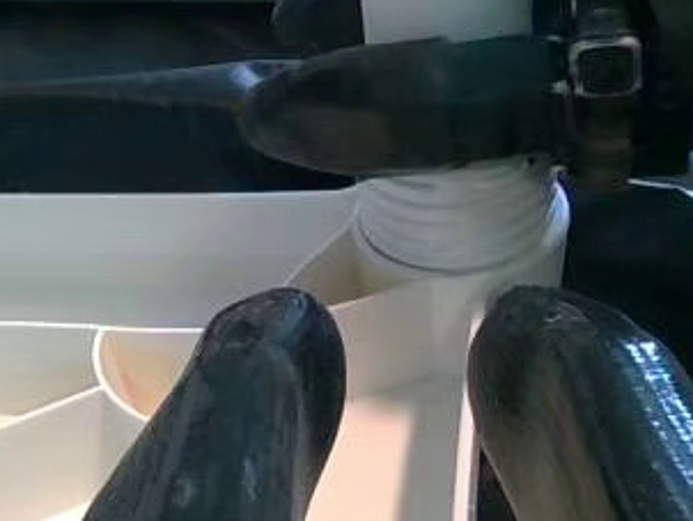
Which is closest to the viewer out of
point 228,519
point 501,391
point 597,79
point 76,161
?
point 228,519

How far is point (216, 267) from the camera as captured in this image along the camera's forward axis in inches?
10.79

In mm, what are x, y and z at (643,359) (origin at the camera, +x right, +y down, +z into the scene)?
(24, 8, 77)

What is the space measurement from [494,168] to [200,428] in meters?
0.144

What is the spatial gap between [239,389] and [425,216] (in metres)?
0.141

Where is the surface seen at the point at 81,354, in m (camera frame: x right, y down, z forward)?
(-0.064, 0.023, 0.223)

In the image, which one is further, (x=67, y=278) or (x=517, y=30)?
(x=67, y=278)

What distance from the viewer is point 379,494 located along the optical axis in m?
0.200

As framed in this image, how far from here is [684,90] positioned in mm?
183

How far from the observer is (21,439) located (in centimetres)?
19.8

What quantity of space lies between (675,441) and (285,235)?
203 mm

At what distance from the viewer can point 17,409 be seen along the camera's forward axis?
0.233m

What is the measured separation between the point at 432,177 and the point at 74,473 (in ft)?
0.333

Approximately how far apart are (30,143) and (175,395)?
11.52 inches

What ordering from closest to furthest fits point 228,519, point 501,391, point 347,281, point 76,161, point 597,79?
point 228,519, point 501,391, point 597,79, point 347,281, point 76,161

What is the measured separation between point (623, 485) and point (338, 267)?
176mm

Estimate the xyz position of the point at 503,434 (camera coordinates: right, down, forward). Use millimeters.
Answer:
(15, 17, 92)

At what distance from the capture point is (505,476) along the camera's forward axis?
0.094 meters

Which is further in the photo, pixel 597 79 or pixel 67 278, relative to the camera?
pixel 67 278

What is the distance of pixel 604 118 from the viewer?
18.0 centimetres

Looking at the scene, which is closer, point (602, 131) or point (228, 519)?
point (228, 519)

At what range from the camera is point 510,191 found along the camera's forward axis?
0.210 meters

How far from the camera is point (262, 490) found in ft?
0.218
